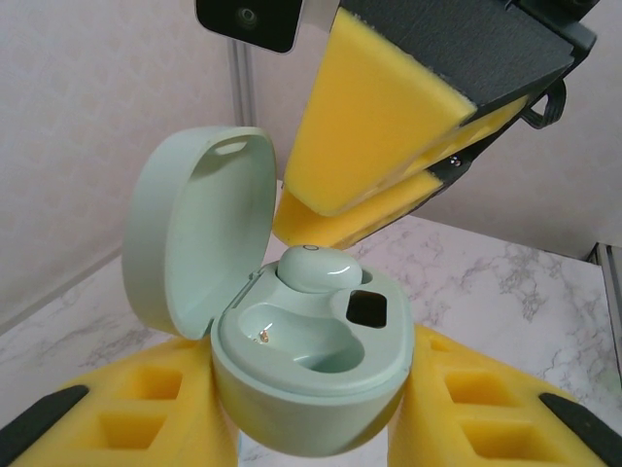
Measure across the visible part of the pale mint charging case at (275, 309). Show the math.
True size ≈ 5.9 cm
Endpoints: (147, 162), (381, 429)
Size in pixels = sqrt((381 - 147)^2 + (429 - 162)^2) = 355 px
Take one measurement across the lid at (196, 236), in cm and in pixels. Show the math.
True size ≈ 3.6 cm
Endpoints: (177, 334), (218, 128)
Size in pixels = sqrt((218 - 177)^2 + (334 - 128)^2) = 210 px
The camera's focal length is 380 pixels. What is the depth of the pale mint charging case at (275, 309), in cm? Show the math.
Distance from the camera = focal length * true size / size in pixels = 380 * 5.9 / 355 = 6.3 cm
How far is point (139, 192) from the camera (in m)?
0.056
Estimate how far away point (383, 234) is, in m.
0.673
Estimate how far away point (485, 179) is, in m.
0.691
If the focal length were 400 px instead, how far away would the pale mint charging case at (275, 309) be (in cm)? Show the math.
Distance from the camera = focal length * true size / size in pixels = 400 * 5.9 / 355 = 6.6 cm
